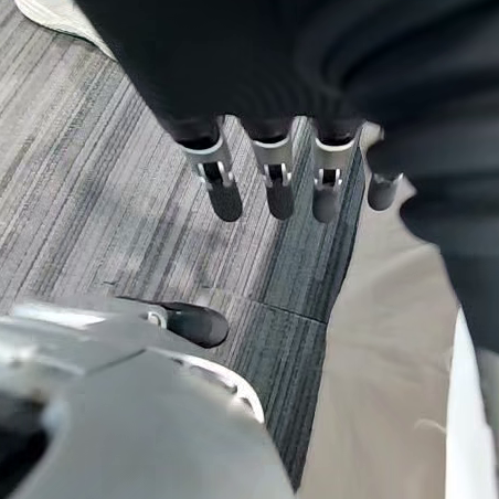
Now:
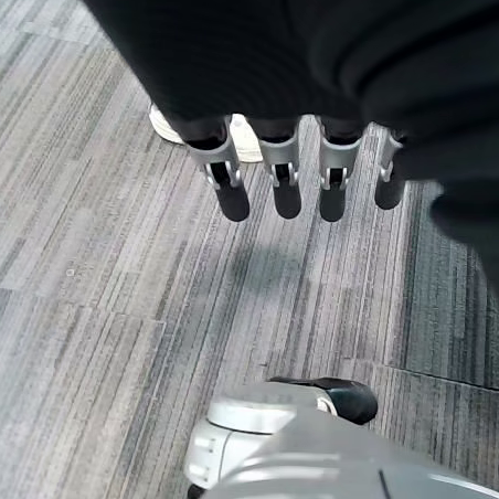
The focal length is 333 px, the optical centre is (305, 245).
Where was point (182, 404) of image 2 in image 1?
[4, 314]
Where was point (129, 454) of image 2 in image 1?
out of view
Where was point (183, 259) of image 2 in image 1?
[27, 156]
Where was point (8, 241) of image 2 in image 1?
out of view
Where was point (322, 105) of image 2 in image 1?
on the gripper
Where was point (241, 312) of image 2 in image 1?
[92, 226]
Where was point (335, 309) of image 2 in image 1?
[201, 238]
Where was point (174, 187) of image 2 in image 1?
[30, 73]
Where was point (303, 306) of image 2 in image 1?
[166, 230]
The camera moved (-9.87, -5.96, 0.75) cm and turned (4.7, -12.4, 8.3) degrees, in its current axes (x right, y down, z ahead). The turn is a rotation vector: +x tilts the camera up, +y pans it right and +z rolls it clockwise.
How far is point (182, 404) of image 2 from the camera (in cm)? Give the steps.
Same point in image 1: (4, 314)
Lens distortion: small
Without the rotation = (4, 314) rotated by (-4.7, 12.4, -8.3) degrees = (122, 364)
Disparity in x = 122 - 182 = -60 px
Pixels from centre = 122 - 305 = -183 px
Depth = (focal length × move right - pixels from centre × move ahead) / disparity = (333 × (-9.87) - (-183) × 0.75) / (-60) = (-3286.71 - (-137.25)) / (-60) = -3149.46 / (-60) = 52.5 cm
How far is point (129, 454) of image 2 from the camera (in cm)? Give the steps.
Same point in image 1: out of view, so can't triangulate
Depth by eye ≈ 50.0 cm
